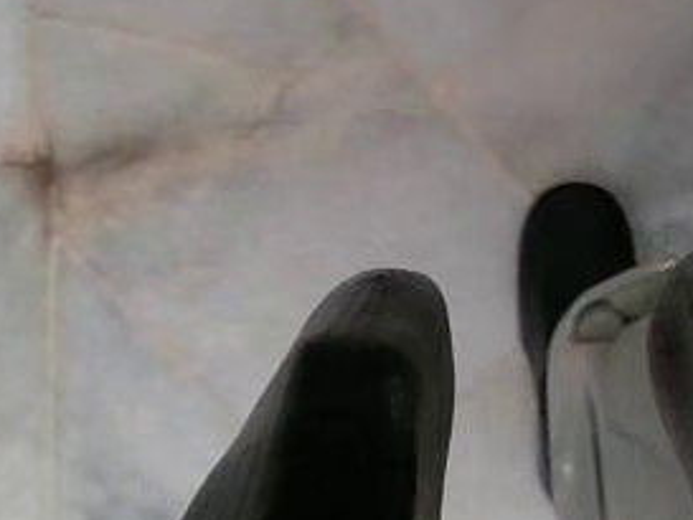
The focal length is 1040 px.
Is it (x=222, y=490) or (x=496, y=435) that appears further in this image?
(x=496, y=435)

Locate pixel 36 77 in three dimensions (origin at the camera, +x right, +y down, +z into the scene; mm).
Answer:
(-202, -121, 712)

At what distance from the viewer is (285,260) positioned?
680mm

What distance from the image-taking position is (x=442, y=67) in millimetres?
656

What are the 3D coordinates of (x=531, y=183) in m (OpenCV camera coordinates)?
(0.118, -0.048, 0.647)

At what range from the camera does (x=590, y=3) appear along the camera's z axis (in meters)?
0.636

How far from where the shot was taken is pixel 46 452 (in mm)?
718

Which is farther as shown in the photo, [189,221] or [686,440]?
[189,221]

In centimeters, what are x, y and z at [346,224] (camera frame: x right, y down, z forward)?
(0.1, -2.3, 67.1)

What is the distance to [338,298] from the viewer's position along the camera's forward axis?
4.22 inches

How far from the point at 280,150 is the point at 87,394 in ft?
0.674

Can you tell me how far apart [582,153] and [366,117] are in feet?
0.459

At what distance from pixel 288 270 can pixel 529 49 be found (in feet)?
0.688

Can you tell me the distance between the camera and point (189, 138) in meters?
0.691

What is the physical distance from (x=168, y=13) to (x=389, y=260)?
21.7 cm

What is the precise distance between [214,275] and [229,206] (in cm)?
4.6

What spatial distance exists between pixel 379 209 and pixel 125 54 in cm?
19.7

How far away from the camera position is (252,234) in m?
0.684

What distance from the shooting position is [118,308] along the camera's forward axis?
70.4 cm

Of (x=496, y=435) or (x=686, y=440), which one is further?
(x=496, y=435)

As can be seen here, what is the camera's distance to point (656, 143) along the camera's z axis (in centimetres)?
63.0
